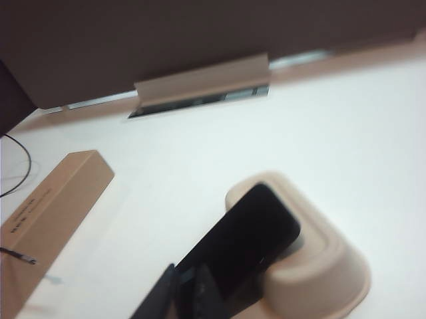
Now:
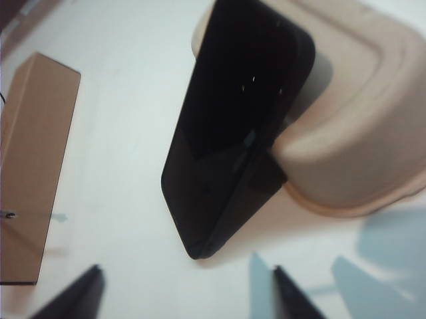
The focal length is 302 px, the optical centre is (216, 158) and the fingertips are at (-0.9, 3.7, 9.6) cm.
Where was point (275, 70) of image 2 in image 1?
[278, 231]
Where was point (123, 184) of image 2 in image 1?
[129, 268]
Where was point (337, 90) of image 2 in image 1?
[306, 250]
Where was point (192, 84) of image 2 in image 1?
[219, 224]
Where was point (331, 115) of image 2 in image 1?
[301, 262]
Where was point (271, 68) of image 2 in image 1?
[276, 229]
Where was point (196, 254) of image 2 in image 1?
out of view
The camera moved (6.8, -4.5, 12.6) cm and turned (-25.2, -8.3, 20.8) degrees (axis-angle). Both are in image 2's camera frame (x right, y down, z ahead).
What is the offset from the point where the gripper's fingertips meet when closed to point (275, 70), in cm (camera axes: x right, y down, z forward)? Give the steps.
Same point in image 1: (278, 231)
Lens distortion: small
Without the rotation = (278, 231) rotated by (25.2, 8.3, -20.8) degrees = (324, 62)
Parallax in x = 324 - 275 = 49 px
Pixels from centre = 324 - 216 = 108 px
Depth = (focal length · move right - pixels from centre · move ahead) / parallax = (302 · 6.8 - 108 · 12.6) / 49 = (2053.6 - 1360.8) / 49 = 692.8 / 49 = 14.1 cm
Right of the camera = (x - centre x) · depth / focal length = (275 - 216) · 14.1 / 302 = 2.8 cm
Down from the camera = (y - centre y) · depth / focal length = (70 - 158) · 14.1 / 302 = -4.1 cm
Offset = (right, down, depth) - fingertips = (2.8, -4.1, 14.1) - (-0.9, 3.7, 9.6) = (3.7, -7.8, 4.5) cm
Between the fingers? no
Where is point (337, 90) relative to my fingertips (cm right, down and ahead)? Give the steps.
Same point in image 1: (306, 250)
Lens distortion: small
Without the rotation = (306, 250) rotated by (25.2, 8.3, -20.8) degrees = (359, 70)
Parallax in x = 359 - 337 = 22 px
Pixels from centre = 359 - 216 = 143 px
Depth = (focal length · move right - pixels from centre · move ahead) / parallax = (302 · 6.8 - 143 · 12.6) / 22 = (2053.6 - 1801.8) / 22 = 251.8 / 22 = 11.4 cm
Right of the camera = (x - centre x) · depth / focal length = (337 - 216) · 11.4 / 302 = 4.6 cm
Down from the camera = (y - centre y) · depth / focal length = (90 - 158) · 11.4 / 302 = -2.6 cm
Offset = (right, down, depth) - fingertips = (4.6, -2.6, 11.4) - (-0.9, 3.7, 9.6) = (5.5, -6.3, 1.8) cm
Between the fingers? no
